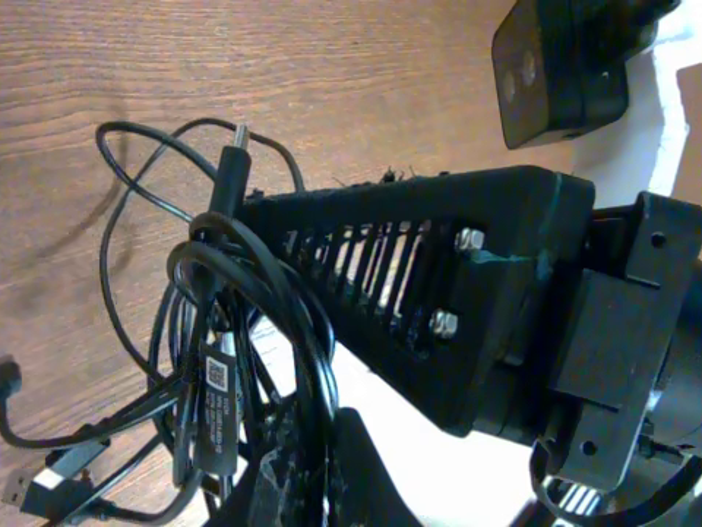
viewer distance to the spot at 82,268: 250 mm
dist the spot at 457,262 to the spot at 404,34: 377 mm
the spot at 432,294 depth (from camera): 115 mm
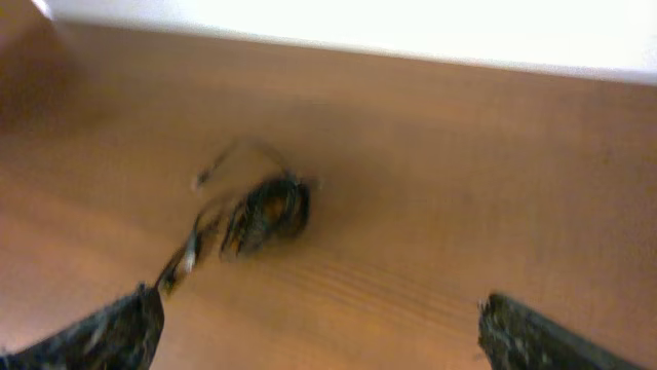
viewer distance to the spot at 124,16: 754 mm
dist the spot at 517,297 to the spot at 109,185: 540 mm
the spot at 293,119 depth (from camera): 508 mm
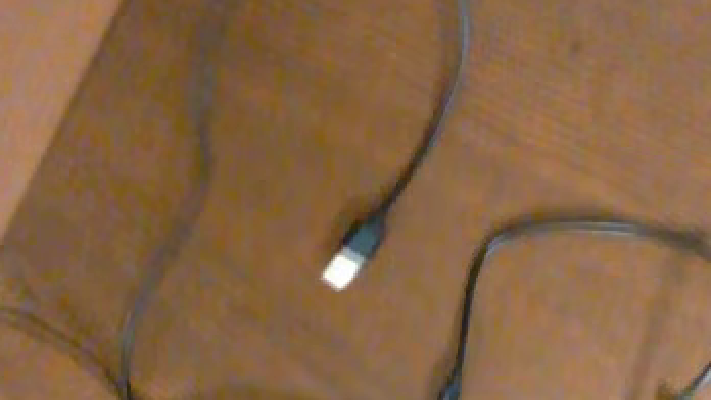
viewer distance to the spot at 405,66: 316 mm
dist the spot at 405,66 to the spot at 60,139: 181 mm
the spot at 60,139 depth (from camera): 366 mm
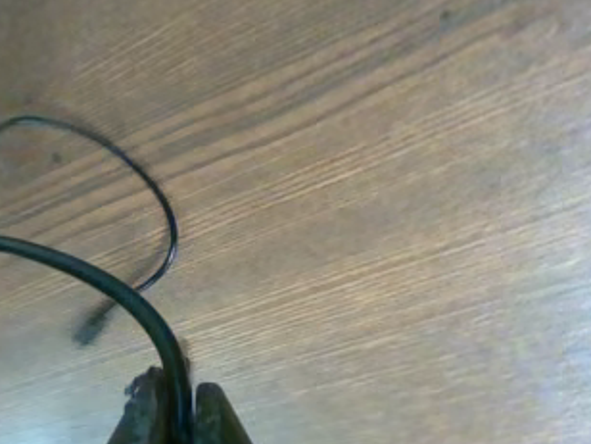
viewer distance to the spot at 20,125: 308 mm
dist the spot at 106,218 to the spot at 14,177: 59 mm
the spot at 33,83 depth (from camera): 301 mm
